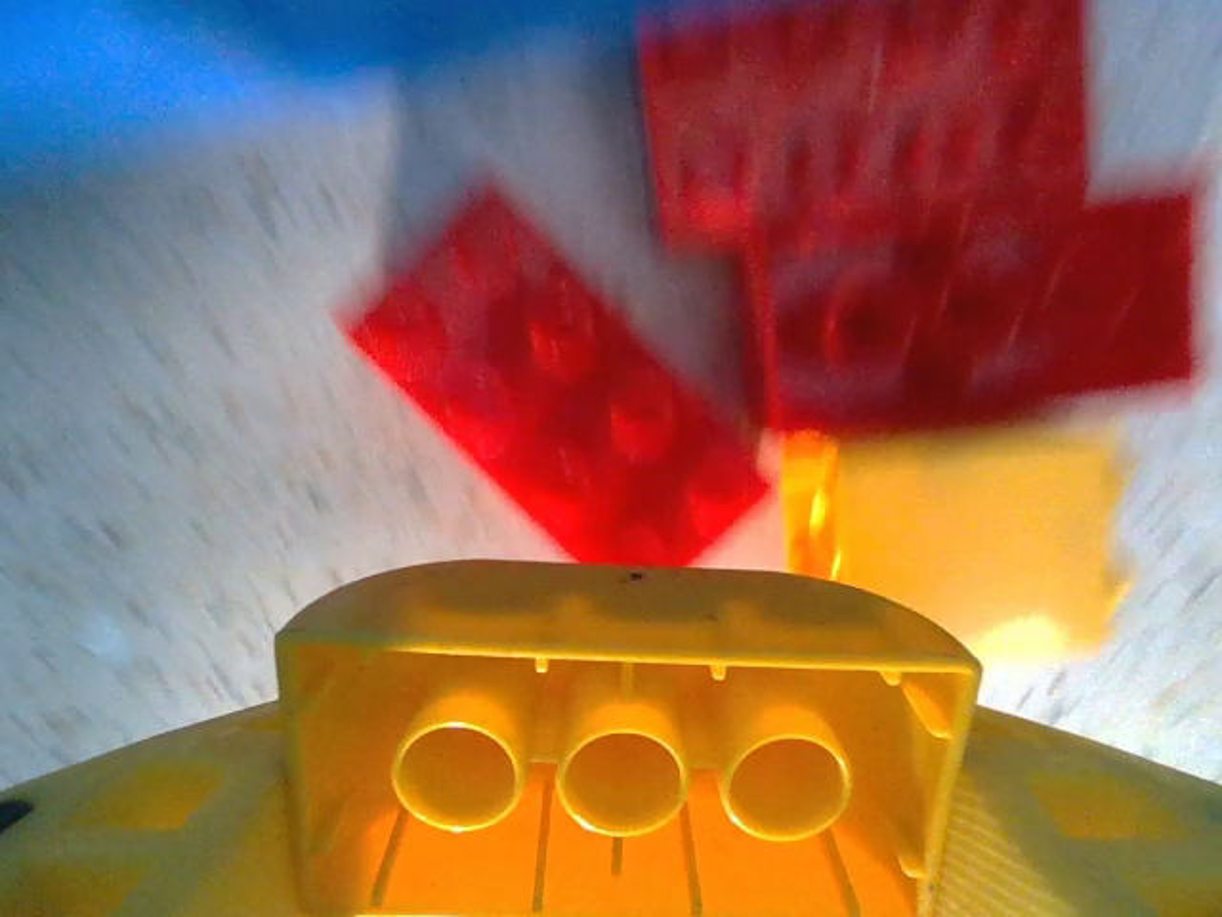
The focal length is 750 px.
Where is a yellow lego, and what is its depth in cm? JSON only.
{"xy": [627, 736], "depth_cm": 7.0}
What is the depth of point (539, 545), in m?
0.131
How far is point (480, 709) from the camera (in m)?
0.067
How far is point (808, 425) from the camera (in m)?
0.108
